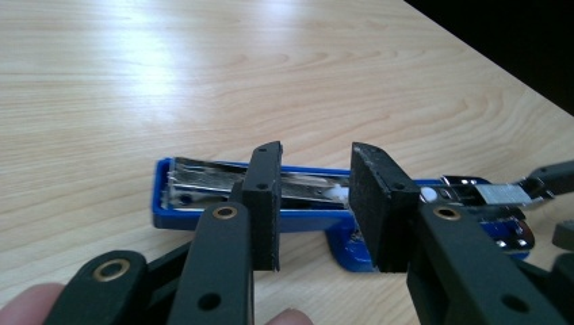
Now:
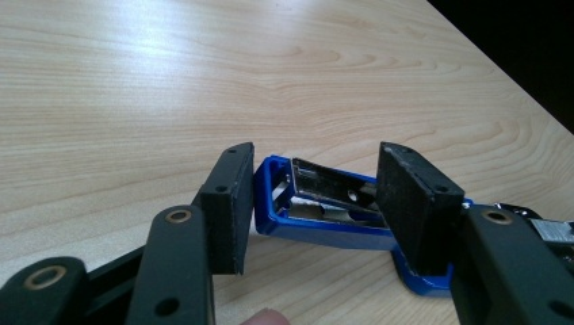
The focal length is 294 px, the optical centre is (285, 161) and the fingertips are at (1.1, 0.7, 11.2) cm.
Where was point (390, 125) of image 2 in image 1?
[337, 116]
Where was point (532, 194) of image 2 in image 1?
[496, 165]
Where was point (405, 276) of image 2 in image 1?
[338, 255]
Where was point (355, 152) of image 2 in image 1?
[295, 145]
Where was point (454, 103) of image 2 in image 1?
[413, 87]
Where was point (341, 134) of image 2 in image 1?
[282, 130]
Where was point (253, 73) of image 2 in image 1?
[194, 85]
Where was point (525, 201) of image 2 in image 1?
[487, 172]
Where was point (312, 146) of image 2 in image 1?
[248, 145]
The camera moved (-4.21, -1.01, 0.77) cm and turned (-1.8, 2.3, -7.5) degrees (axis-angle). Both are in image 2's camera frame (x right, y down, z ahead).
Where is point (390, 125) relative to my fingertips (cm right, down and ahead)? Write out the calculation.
Same point in image 1: (337, 116)
Lens distortion: small
With the camera's turn undone = (337, 116) rotated by (1.8, -2.3, 7.5) degrees = (331, 113)
Parallax in x = 331 - 390 = -59 px
Pixels from centre = 331 - 285 = 46 px
Depth = (focal length * move right - pixels from centre * move ahead) / parallax = (294 * (-4.21) - 46 * 0.77) / (-59) = (-1237.74 - 35.42) / (-59) = -1273.16 / (-59) = 21.6 cm
Right of the camera = (x - centre x) * depth / focal length = (390 - 285) * 21.6 / 294 = 7.7 cm
Down from the camera = (y - centre y) * depth / focal length = (125 - 161) * 21.6 / 294 = -2.6 cm
Offset = (right, down, depth) - fingertips = (7.7, -2.6, 21.6) - (1.1, 0.7, 11.2) = (6.6, -3.3, 10.4) cm
Would closing now pinch that exact spot? no
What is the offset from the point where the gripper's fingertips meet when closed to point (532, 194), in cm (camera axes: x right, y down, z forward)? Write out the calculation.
Same point in image 1: (496, 165)
Lens distortion: small
With the camera's turn undone = (496, 165) rotated by (1.8, -2.3, 7.5) degrees = (477, 182)
Parallax in x = 477 - 532 = -55 px
Pixels from centre = 477 - 285 = 192 px
Depth = (focal length * move right - pixels from centre * move ahead) / parallax = (294 * (-4.21) - 192 * 0.77) / (-55) = (-1237.74 - 147.84) / (-55) = -1385.58 / (-55) = 25.2 cm
Right of the camera ~ 21.4 cm
Down from the camera ~ 2.8 cm
Offset = (right, down, depth) - fingertips = (21.4, 2.8, 25.2) - (1.1, 0.7, 11.2) = (20.3, 2.1, 14.0) cm
Would closing now pinch that exact spot? no
